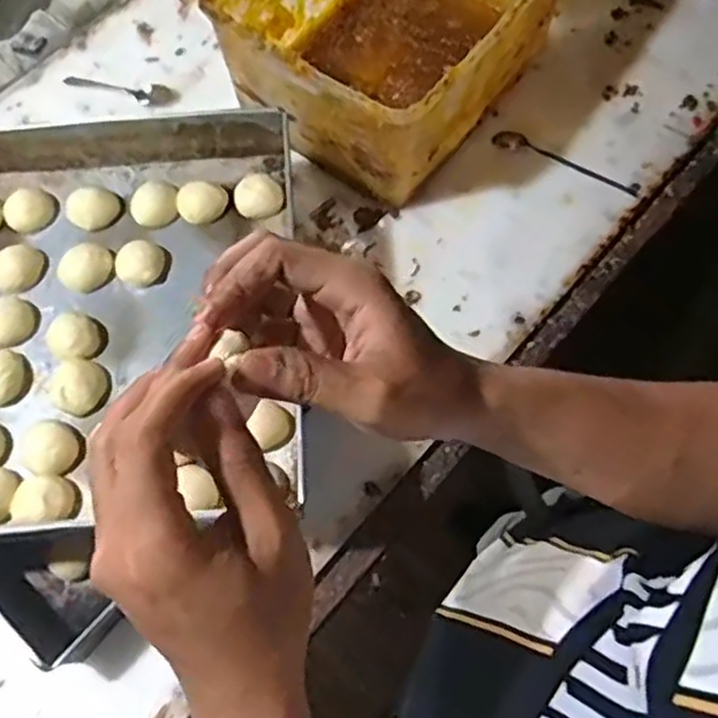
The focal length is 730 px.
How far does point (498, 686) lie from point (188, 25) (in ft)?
2.970

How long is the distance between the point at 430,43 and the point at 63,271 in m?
0.537

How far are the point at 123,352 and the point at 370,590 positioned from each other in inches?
40.48

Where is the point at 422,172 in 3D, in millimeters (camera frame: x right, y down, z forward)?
(71, -212, 811)

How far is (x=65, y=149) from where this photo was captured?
0.777 meters

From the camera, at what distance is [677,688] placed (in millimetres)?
299

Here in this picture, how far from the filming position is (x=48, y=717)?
0.686 metres

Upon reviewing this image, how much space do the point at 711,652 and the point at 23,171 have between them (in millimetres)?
784

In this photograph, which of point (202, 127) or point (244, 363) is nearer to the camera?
point (244, 363)

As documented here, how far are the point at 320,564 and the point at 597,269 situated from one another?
0.441 meters

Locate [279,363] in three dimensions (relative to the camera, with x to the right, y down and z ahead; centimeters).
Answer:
(-3.5, 0.1, 31.8)

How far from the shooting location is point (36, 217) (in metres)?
0.773

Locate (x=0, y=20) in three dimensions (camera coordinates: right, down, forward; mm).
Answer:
(-1131, -1070, 2218)

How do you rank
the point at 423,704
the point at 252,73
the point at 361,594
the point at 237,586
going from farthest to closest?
the point at 361,594 > the point at 252,73 > the point at 423,704 > the point at 237,586

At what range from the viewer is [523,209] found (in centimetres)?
85.4

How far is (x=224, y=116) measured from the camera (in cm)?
74.1

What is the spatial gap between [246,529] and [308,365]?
73 millimetres

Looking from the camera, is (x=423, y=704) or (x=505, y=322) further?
(x=505, y=322)

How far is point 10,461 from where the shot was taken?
2.247 ft

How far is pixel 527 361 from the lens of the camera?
802 mm

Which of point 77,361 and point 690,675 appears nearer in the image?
point 690,675

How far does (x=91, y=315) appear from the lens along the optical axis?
2.428 feet

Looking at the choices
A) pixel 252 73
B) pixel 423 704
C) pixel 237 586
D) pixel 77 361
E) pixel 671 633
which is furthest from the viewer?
pixel 252 73
